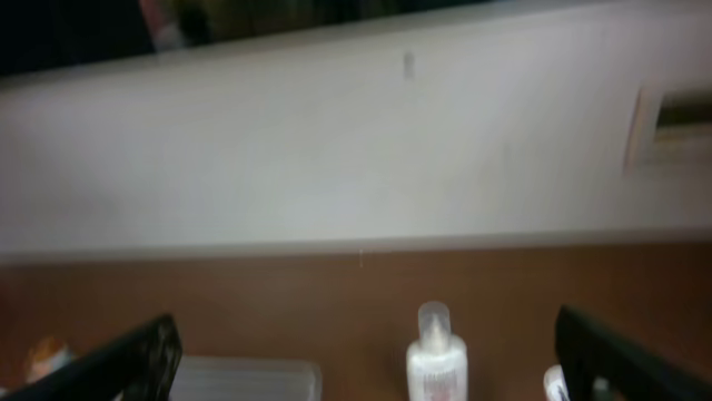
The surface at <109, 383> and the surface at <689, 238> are 83.2 cm apart.
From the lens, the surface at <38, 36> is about 65.9 cm away.
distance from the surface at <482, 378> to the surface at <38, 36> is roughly 92.6 cm
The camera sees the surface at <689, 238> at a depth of 61.6 cm.
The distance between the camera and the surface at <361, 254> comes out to 69.2 cm.
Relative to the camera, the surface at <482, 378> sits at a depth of 43.4 cm.
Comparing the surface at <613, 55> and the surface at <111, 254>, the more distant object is the surface at <111, 254>.
